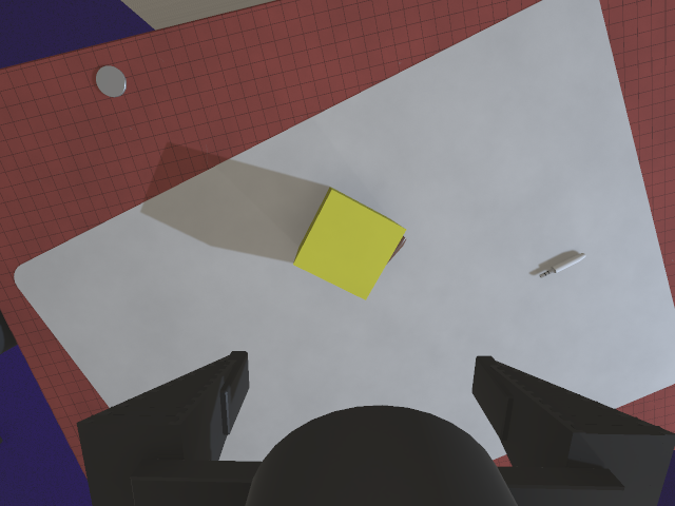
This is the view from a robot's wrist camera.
In this image, the depth of the plug near x=564, y=264 is roughly 32 centimeters.
Measured from the camera, the block near x=348, y=244 is 25 centimeters away.
From the camera, pixel x=3, y=404 is more distant than pixel x=585, y=234 by 81 centimeters.
The depth at pixel x=423, y=288 is 33 centimeters.
The coin near x=111, y=81 sits 27 centimeters from the camera.
